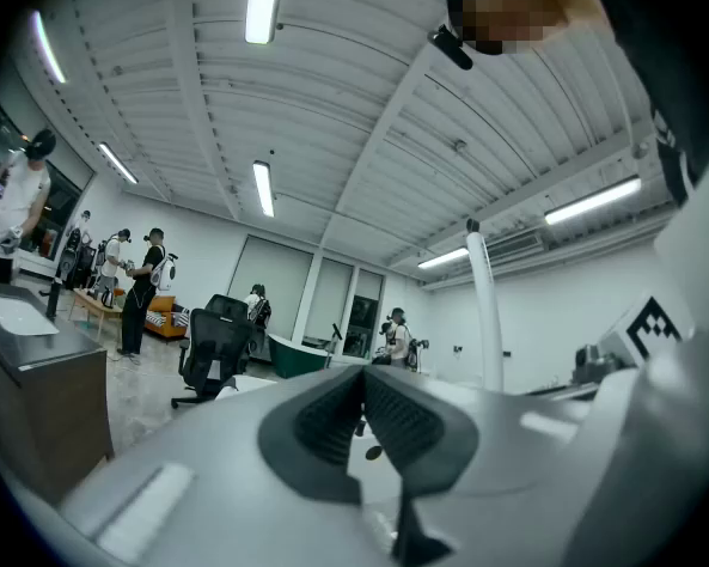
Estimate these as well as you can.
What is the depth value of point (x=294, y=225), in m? 3.507 m
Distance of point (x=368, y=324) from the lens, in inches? 171.6 in
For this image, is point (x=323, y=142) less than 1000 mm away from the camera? No
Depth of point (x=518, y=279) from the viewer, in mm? 2608 mm
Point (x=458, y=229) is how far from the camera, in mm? 2410 mm
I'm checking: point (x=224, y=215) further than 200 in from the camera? No
